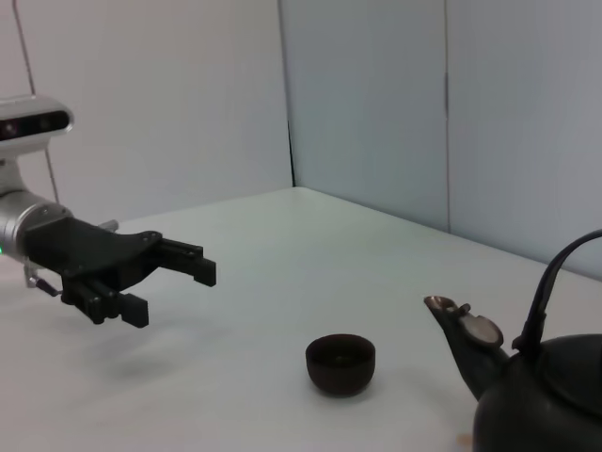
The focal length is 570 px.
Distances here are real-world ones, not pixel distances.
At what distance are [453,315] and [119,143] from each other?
68.3 centimetres

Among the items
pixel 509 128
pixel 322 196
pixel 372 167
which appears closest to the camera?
pixel 509 128

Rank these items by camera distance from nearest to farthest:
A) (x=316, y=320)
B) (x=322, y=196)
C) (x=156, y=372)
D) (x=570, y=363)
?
(x=570, y=363) < (x=156, y=372) < (x=316, y=320) < (x=322, y=196)

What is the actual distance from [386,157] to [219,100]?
31.0 centimetres

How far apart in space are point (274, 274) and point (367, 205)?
287mm

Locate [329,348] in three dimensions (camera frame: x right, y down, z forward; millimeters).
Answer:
(17, 94, 439)

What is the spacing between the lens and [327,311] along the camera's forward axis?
0.560m

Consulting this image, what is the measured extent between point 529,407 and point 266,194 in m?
0.802

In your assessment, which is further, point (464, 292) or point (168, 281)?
point (168, 281)

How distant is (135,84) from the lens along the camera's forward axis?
2.883ft

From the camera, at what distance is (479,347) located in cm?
33.6

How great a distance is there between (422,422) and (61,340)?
0.346 m

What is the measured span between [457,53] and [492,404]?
0.491 m

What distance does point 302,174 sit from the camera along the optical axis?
3.422ft

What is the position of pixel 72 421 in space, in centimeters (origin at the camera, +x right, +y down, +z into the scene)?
(-17.1, 14.1, 41.9)

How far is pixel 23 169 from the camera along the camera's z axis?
83.3 cm

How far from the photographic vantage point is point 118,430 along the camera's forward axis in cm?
40.4

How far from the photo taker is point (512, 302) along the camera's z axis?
1.814 feet

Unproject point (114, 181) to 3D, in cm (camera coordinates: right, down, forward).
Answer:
(-30.4, -7.3, 90.1)

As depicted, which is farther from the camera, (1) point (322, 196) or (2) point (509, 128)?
(1) point (322, 196)

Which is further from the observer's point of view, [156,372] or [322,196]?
[322,196]

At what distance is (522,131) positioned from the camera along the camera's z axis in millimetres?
625

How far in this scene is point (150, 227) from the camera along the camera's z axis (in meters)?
0.888
